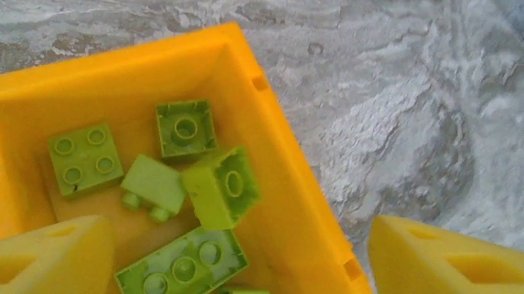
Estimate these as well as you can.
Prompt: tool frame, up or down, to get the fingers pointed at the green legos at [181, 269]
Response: down

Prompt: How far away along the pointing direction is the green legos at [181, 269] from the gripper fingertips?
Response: 6.3cm

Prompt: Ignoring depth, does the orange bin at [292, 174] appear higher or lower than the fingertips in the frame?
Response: higher

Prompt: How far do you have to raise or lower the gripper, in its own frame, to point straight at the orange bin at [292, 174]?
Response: down by 2.5cm

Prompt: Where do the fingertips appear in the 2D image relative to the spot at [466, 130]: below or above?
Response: below

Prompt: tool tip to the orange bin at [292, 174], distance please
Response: 6.8cm

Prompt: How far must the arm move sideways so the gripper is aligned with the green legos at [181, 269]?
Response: left by 3.1cm

